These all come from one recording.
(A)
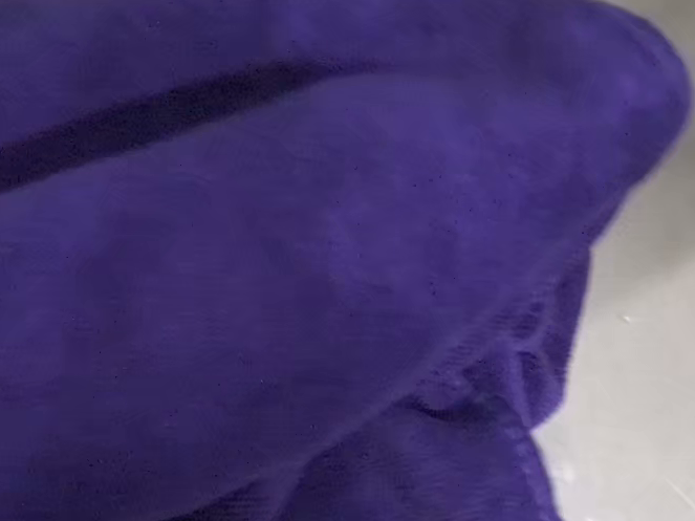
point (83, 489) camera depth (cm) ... 10.9
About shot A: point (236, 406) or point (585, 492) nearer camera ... point (236, 406)
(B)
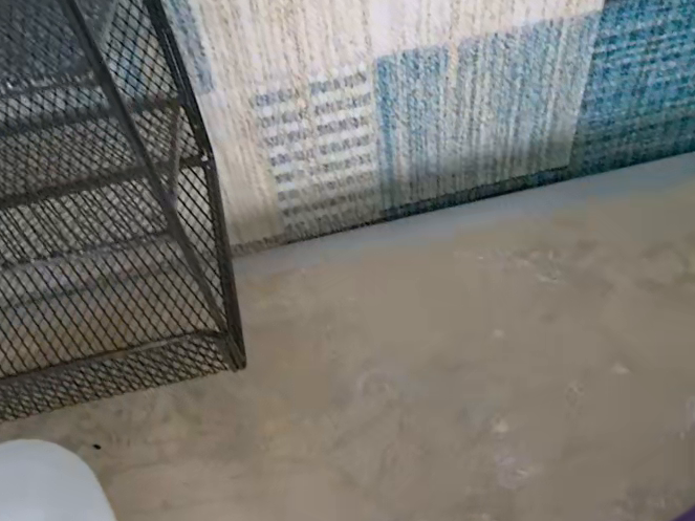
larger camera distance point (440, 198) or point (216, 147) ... point (440, 198)
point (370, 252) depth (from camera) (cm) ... 44.9
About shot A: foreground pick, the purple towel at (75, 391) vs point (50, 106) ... purple towel at (75, 391)
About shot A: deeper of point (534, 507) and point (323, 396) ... point (534, 507)
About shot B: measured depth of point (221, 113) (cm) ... 39.7
